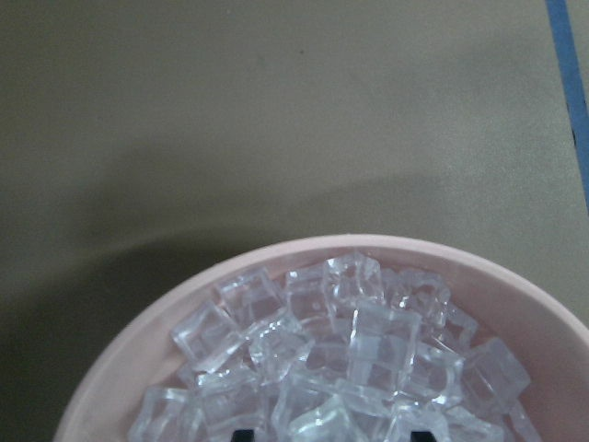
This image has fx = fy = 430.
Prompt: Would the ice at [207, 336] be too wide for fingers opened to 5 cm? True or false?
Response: false

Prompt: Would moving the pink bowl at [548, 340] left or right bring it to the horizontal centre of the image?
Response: left

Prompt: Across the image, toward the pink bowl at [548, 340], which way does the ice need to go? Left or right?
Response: right

